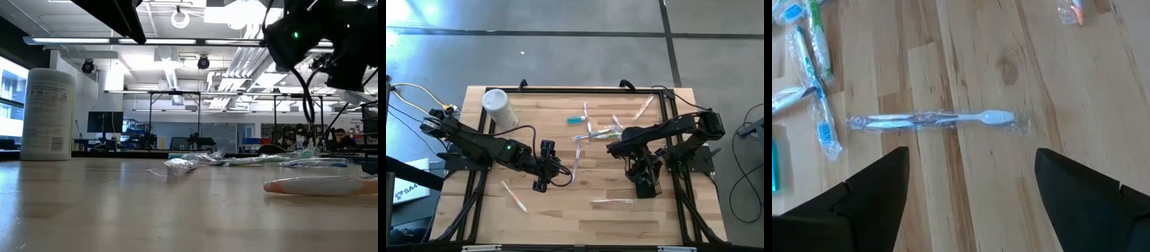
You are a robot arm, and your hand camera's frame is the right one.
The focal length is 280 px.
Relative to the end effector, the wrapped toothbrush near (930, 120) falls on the left.
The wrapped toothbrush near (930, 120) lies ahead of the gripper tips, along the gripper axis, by 0.182 m.
